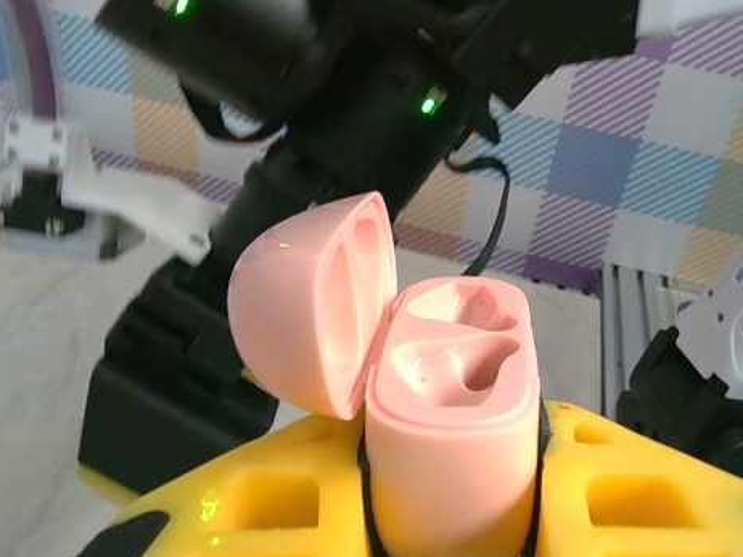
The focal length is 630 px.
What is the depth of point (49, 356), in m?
0.515
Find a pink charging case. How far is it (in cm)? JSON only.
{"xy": [454, 435], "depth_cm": 6.4}
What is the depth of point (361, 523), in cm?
6.1
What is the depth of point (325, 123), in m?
0.220
